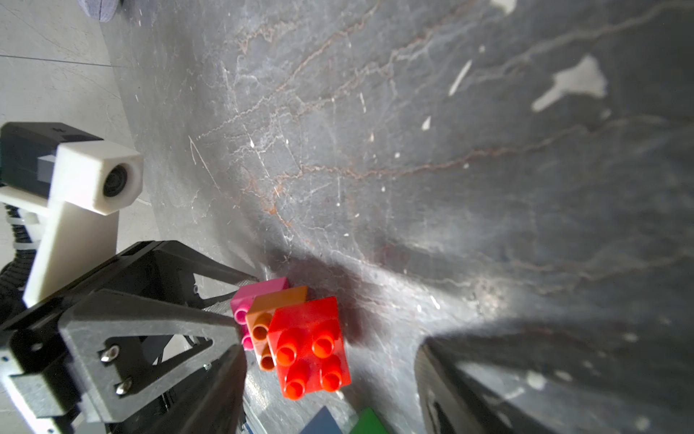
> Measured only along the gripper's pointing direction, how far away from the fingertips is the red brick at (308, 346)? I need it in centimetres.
Approx. 1 centimetre.
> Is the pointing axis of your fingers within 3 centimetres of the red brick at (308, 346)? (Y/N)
Y.
